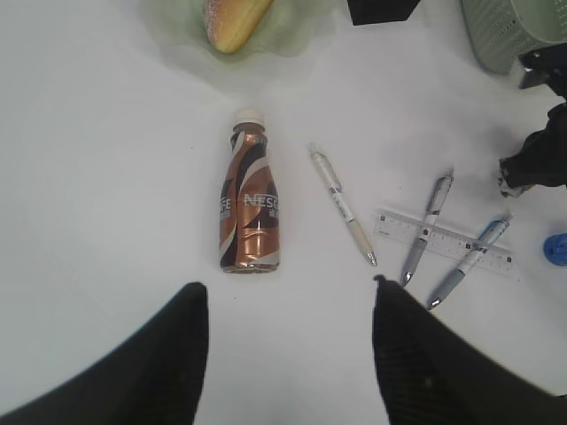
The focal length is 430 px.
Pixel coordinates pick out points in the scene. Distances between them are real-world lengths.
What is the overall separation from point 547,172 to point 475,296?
0.164 metres

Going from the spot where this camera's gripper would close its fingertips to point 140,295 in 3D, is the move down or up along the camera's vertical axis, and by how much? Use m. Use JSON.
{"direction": "down", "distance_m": 0.062}

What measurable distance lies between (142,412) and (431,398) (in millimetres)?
50

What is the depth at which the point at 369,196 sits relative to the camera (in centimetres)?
48.4

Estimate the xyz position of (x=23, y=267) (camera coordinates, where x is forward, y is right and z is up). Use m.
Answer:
(0.411, -0.244, -0.065)

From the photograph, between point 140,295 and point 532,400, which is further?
point 140,295

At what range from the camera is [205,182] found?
1.495ft

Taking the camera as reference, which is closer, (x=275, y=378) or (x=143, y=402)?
(x=143, y=402)

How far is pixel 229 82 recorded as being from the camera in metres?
0.483

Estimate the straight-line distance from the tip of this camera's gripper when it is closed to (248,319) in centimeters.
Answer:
32.9

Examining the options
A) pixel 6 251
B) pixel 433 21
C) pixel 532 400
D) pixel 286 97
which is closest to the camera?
pixel 532 400

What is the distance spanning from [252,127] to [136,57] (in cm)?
15.3

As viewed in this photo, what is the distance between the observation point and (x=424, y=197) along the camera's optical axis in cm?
49.5

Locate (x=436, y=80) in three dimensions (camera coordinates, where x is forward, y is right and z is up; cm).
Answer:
(52.9, 18.3, 14.3)

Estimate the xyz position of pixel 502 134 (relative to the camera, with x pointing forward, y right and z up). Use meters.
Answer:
(0.529, 0.262, 0.077)

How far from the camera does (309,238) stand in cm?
46.3

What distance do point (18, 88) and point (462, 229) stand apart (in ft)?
1.619

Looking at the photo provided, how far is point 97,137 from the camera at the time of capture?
0.447 meters

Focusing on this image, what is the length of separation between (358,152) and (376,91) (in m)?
0.080

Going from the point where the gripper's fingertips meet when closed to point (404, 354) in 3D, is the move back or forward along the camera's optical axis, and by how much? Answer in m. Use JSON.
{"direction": "back", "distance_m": 0.026}

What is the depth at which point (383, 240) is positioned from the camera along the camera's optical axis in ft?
1.563

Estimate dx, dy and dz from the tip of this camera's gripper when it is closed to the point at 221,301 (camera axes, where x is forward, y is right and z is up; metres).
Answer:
(0.314, -0.065, -0.071)

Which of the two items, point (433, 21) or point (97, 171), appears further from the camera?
point (433, 21)

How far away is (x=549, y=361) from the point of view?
48.1cm

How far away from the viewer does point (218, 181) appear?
458 millimetres

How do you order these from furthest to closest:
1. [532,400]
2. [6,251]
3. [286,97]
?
1. [286,97]
2. [6,251]
3. [532,400]

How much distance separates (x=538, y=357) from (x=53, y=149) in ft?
1.819
